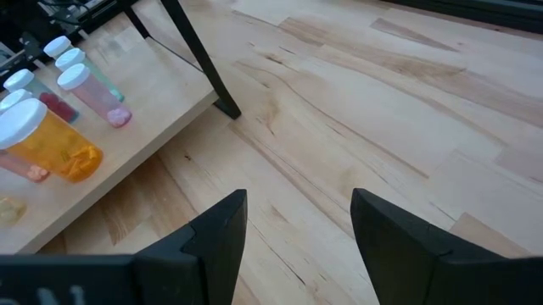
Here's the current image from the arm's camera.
The depth of point (241, 131) is 284 mm.
The depth of point (33, 172) is 265 mm.
The depth of point (332, 247) is 194 mm.
The depth of point (98, 120) is 301 mm.
The depth of point (333, 238) is 197 mm.
